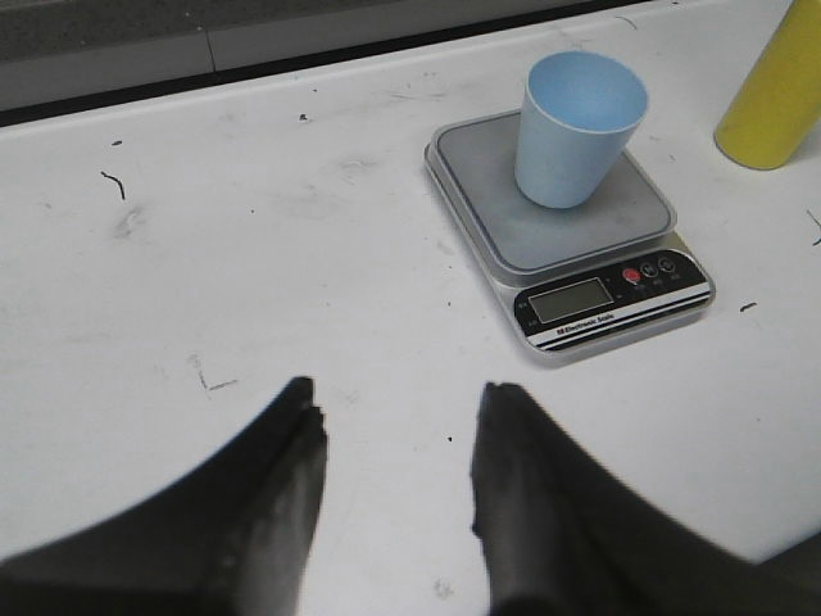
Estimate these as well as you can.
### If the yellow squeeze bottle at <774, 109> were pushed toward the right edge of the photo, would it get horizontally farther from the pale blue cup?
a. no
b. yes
b

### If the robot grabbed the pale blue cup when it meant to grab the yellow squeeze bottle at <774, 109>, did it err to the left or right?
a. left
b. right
a

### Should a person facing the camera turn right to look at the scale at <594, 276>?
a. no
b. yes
a

